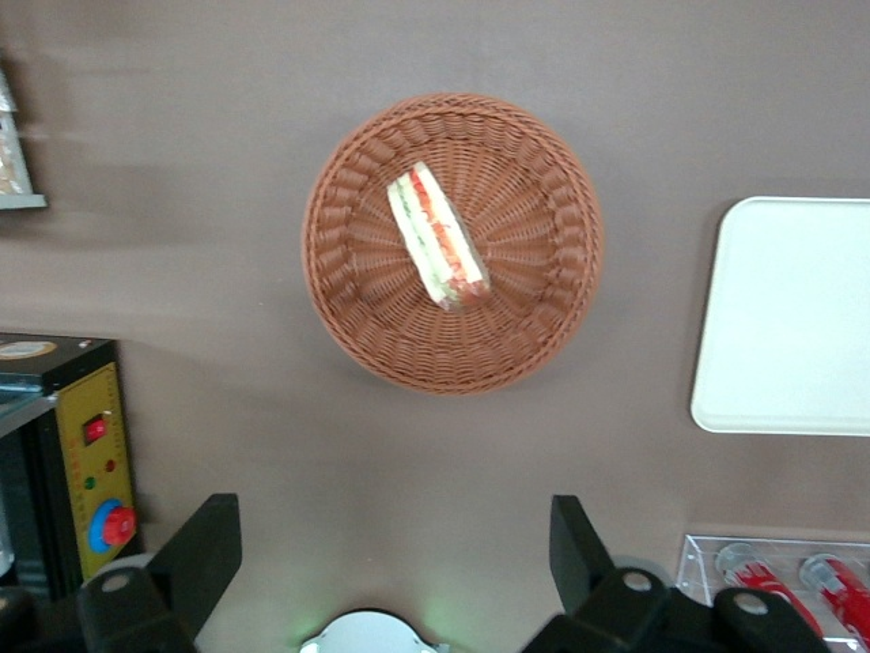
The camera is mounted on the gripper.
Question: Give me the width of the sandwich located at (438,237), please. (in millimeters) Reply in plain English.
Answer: Measured across, the sandwich located at (438,237) comes to 52 mm.

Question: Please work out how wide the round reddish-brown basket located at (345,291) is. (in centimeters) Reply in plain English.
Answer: Edge to edge, the round reddish-brown basket located at (345,291) spans 28.8 cm.

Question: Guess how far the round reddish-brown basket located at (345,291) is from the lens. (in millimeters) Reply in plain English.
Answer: The depth of the round reddish-brown basket located at (345,291) is 558 mm.

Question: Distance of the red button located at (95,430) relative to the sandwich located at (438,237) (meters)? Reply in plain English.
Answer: Measured in 3D, the distance from the sandwich located at (438,237) to the red button located at (95,430) is 0.448 m.

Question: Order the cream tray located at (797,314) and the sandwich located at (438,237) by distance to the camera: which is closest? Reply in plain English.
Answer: Of the cream tray located at (797,314) and the sandwich located at (438,237), the camera is closer to the sandwich.

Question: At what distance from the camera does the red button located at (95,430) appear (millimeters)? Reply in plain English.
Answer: From the viewpoint of this photo, the red button located at (95,430) is 589 mm away.

